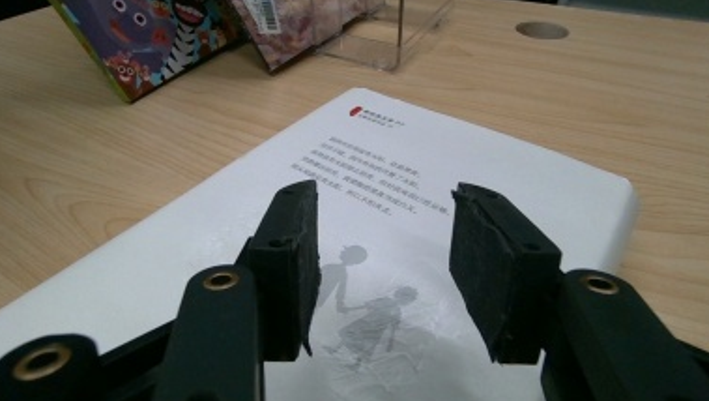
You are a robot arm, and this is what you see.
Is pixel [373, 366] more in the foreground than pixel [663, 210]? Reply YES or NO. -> YES
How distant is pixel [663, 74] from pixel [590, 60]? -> 0.053 m
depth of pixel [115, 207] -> 0.220 m
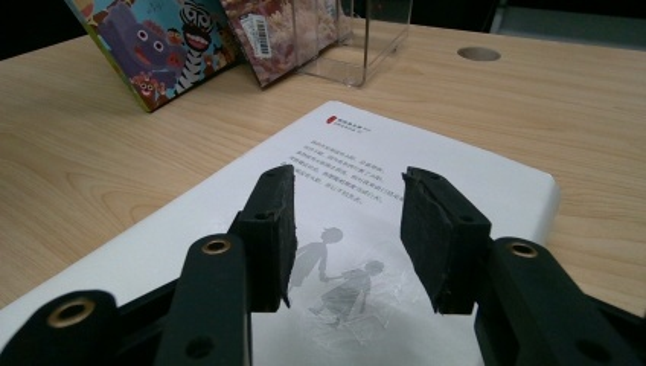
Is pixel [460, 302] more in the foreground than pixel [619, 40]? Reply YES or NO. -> YES
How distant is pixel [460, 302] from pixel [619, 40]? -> 1.918 m
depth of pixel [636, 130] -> 0.267 m
